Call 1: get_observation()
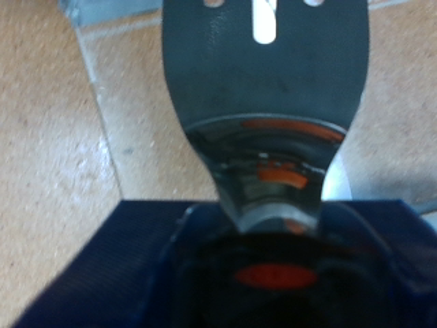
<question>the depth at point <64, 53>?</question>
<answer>0.263 meters</answer>
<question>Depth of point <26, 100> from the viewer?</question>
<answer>0.264 meters</answer>
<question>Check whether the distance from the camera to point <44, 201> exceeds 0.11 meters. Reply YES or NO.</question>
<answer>YES</answer>
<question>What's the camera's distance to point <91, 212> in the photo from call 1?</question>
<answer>0.272 meters</answer>
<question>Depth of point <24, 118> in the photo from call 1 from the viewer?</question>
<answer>0.265 meters</answer>
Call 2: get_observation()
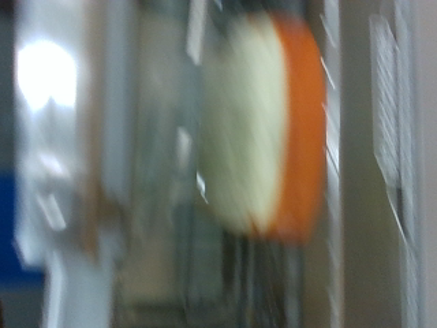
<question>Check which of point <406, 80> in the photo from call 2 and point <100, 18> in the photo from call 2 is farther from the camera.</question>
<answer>point <406, 80> in the photo from call 2</answer>
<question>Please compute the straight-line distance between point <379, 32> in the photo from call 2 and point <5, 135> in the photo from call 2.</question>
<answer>0.426 meters</answer>
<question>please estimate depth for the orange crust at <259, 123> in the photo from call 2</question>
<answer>0.203 meters</answer>
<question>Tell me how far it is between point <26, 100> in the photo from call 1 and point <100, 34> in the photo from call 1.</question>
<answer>0.062 meters</answer>
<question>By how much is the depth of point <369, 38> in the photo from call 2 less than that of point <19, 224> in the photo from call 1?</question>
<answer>0.052 meters</answer>
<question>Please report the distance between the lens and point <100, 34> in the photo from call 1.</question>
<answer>0.263 meters</answer>
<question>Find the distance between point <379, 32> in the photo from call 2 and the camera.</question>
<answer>0.218 meters</answer>
